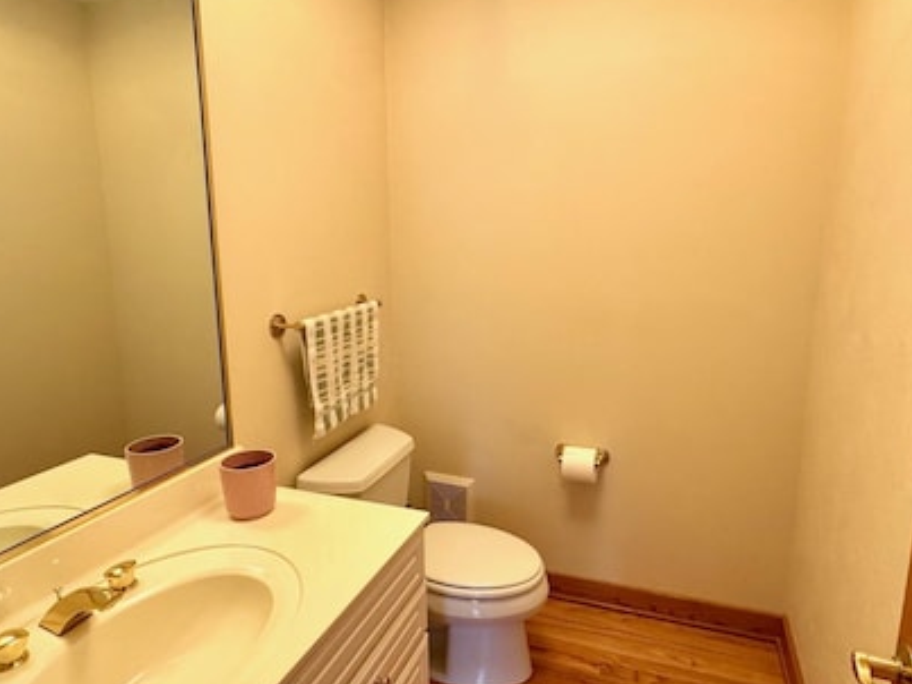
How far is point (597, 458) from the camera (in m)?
2.080
